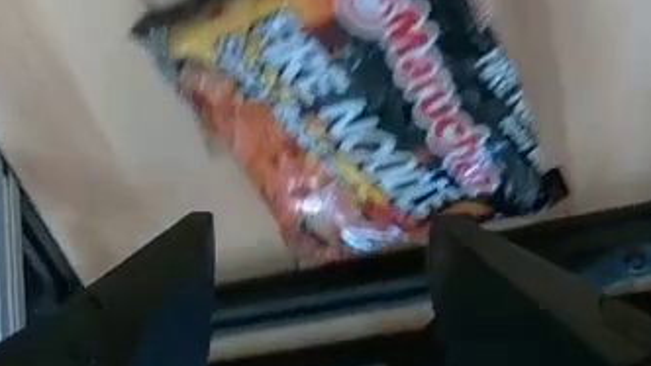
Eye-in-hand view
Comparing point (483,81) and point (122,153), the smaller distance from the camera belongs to point (483,81).
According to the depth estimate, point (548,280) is 8.2 cm from the camera.
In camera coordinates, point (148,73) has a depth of 26.2 cm.
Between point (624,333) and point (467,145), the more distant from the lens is point (467,145).
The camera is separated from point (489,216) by 24.0 cm.
